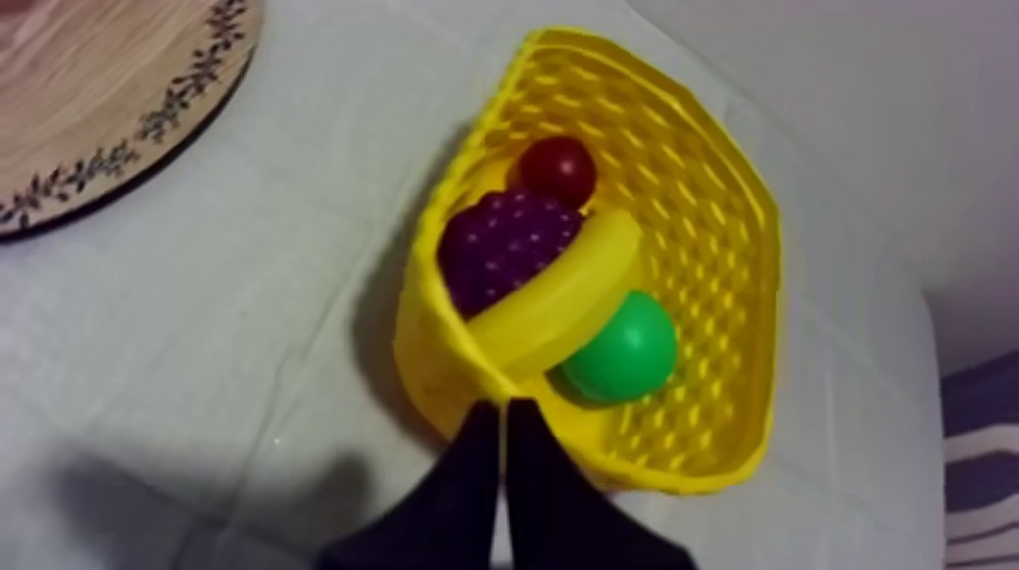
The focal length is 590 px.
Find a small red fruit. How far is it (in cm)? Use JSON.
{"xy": [557, 162], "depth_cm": 33.2}
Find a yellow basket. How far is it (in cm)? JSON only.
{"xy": [677, 441], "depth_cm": 28.9}
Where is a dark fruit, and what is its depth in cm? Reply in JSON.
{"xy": [514, 231], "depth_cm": 28.7}
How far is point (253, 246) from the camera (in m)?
0.265
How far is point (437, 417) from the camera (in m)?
0.252
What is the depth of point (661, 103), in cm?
32.2
